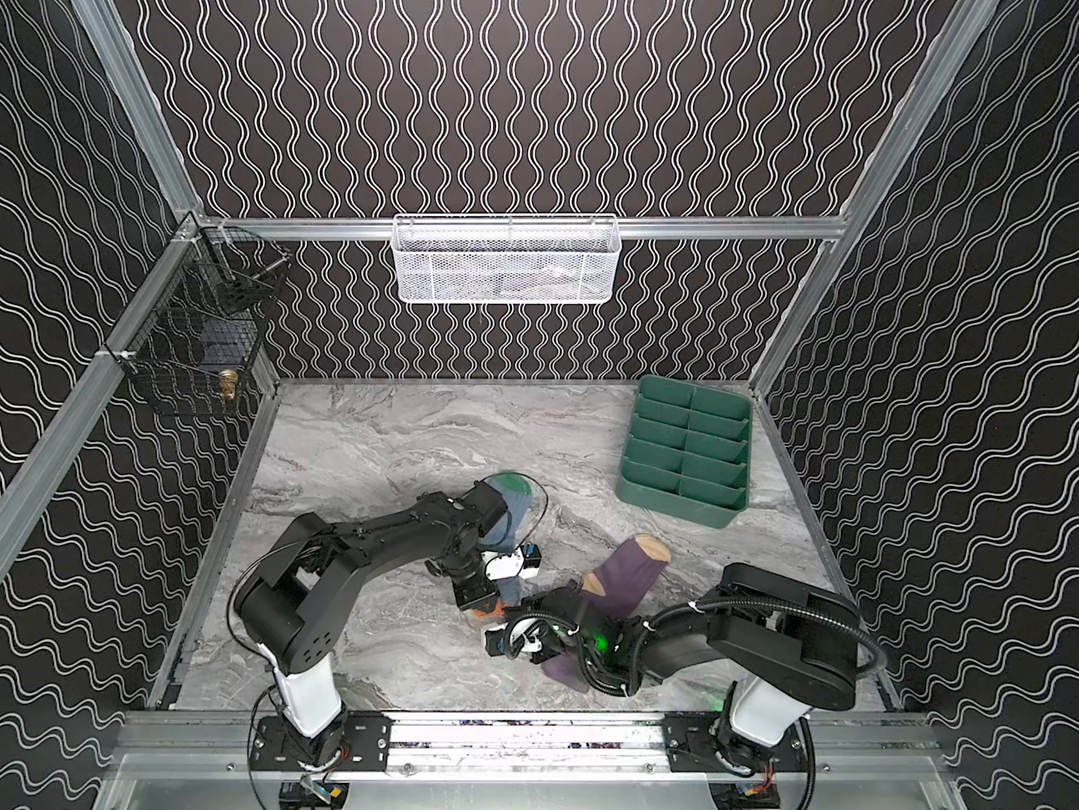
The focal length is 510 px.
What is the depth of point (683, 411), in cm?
108.5
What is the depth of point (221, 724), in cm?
79.6
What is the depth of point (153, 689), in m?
0.854
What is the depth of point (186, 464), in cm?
93.6
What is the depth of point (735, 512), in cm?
92.4
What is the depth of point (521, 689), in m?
0.810
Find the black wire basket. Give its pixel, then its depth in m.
(197, 337), 0.936 m
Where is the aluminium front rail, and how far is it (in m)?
(603, 749), 0.769 m
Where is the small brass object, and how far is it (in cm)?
(229, 378), 82.9 cm
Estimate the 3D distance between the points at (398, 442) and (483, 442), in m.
0.185
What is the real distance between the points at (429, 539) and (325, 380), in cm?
77.7
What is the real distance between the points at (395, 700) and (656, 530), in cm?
55.5
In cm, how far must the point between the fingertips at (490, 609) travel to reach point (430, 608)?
10.5
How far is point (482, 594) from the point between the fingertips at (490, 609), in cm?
10.7
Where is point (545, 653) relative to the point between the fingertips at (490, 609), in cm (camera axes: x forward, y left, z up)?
-7.2, -8.6, -4.6
